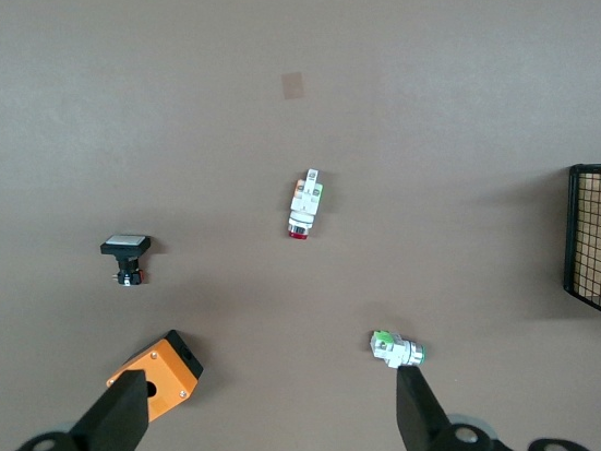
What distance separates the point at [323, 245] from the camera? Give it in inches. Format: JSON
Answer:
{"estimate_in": 20.7}
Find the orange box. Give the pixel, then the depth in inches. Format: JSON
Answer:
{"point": [156, 370], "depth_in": 19.3}
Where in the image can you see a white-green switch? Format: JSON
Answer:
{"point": [397, 347]}
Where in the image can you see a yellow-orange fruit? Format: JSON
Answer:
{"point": null}
